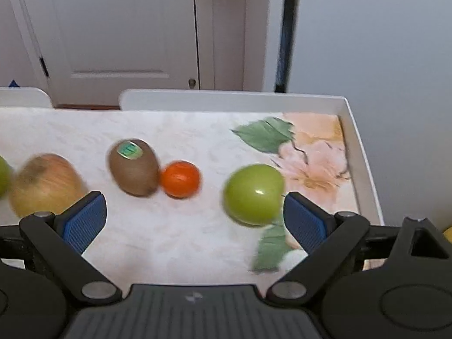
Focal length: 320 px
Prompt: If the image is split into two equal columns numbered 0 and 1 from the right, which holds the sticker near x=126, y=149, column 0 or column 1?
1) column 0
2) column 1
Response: 2

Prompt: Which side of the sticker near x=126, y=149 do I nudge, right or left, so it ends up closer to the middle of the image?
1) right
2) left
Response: 2

